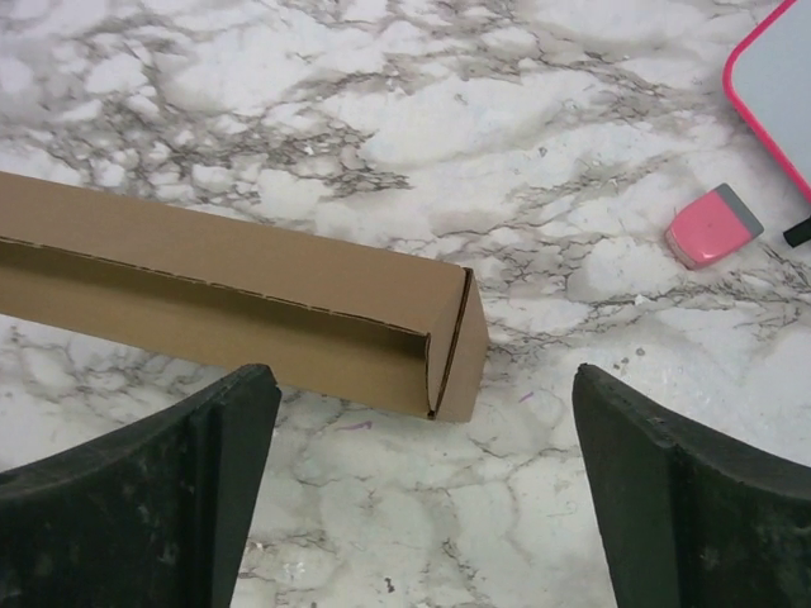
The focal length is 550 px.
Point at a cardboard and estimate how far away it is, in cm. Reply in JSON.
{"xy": [67, 272], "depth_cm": 24.2}
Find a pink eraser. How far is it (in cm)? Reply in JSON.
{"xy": [716, 227], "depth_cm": 37.1}
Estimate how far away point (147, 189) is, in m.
0.452
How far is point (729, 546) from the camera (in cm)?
6.7
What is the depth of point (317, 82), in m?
0.456
